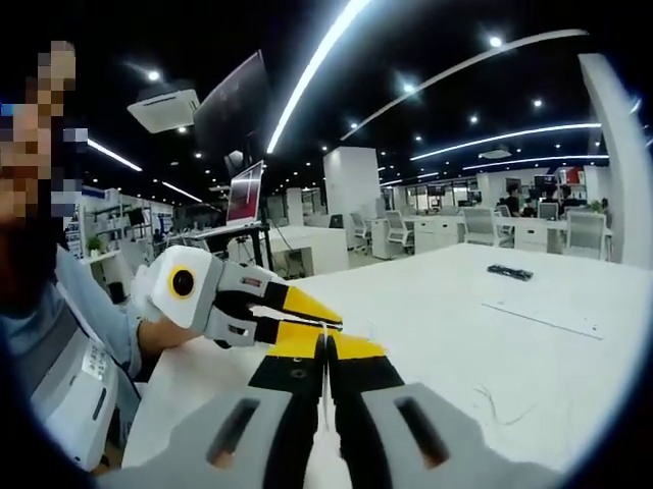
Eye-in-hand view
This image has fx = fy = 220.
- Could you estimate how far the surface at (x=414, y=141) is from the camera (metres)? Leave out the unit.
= 4.62
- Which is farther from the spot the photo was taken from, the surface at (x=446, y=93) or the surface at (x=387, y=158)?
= surface at (x=387, y=158)
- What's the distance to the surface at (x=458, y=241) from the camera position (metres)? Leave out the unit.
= 2.29
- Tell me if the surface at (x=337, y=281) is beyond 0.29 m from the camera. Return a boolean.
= true
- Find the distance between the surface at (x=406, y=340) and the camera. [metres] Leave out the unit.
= 0.28
